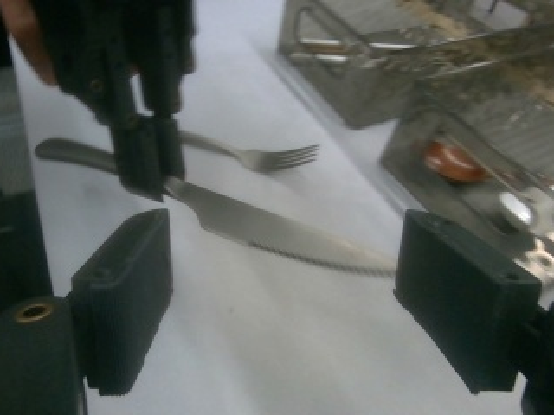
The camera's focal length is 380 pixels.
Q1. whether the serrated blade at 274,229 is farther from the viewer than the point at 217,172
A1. No

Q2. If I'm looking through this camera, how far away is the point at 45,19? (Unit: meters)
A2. 0.131 meters

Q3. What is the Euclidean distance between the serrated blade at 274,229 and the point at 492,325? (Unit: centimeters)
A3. 12.7 centimeters

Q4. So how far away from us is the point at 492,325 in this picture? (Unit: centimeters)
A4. 7.2 centimeters

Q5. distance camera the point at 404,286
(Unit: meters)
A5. 0.100 meters

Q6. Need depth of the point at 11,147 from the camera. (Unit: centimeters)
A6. 116.1 centimeters

